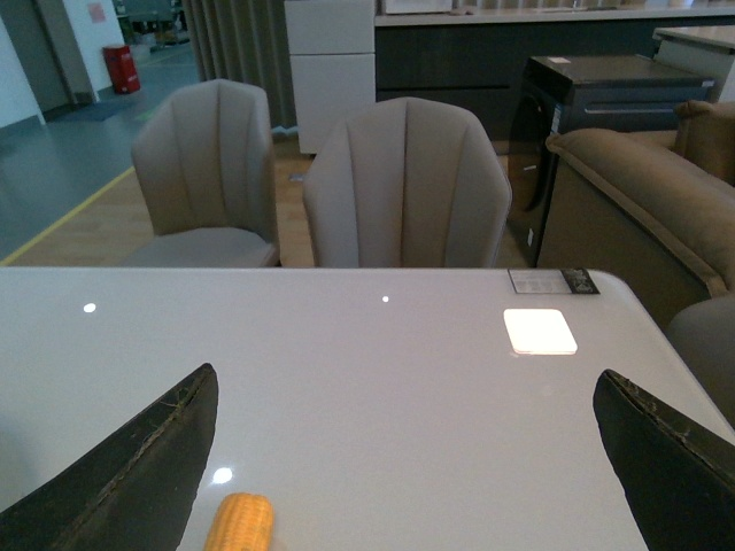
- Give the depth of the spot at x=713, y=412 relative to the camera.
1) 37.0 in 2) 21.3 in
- 2
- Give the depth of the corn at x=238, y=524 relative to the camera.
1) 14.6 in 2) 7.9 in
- 1
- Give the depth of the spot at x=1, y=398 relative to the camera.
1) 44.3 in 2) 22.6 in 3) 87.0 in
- 2
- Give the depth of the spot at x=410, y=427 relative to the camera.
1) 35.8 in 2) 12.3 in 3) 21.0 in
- 3
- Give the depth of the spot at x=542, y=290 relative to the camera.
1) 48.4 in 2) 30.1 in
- 2
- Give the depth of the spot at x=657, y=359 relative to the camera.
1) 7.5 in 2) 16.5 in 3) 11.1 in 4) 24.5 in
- 4
